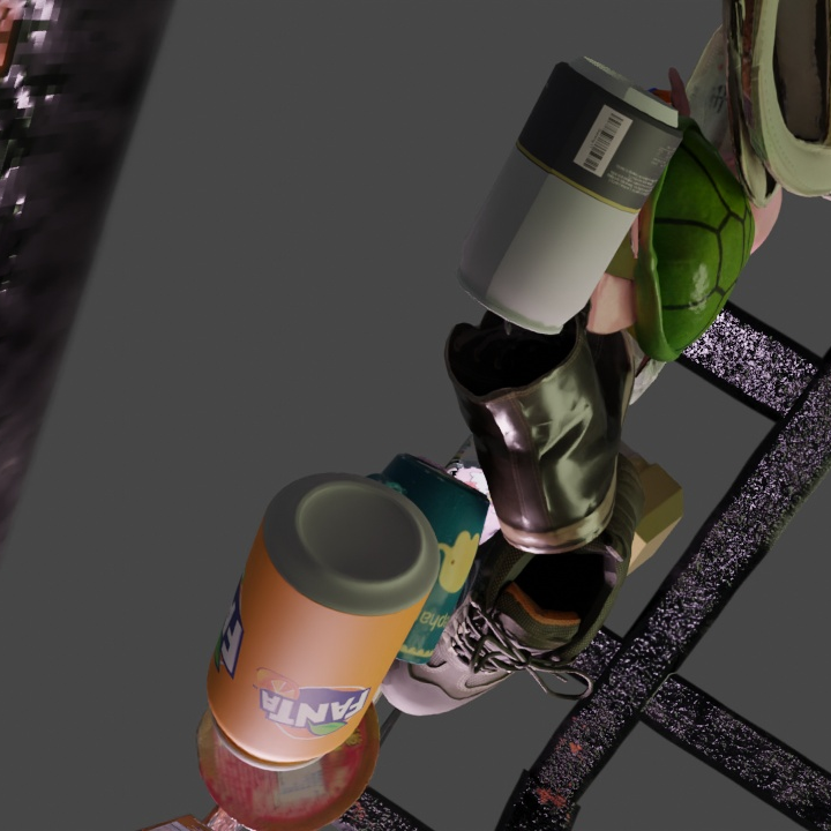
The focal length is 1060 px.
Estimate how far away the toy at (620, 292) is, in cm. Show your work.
Endpoints: (678, 72), (588, 332)
Physical size ≈ 16.4 cm
Apparent size = √((678 - 588)² + (332 - 72)²) = 275 px
Distance = focal length · physical size / apparent size = 1060 · 16.4 / 275 = 63.2 cm
